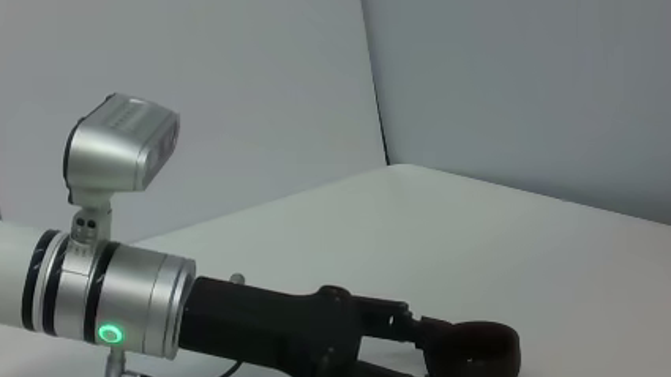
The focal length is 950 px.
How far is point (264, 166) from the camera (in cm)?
96.7
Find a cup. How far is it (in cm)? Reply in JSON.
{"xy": [472, 358], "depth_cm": 50.8}
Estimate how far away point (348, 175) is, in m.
1.01
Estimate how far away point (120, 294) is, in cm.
50.6
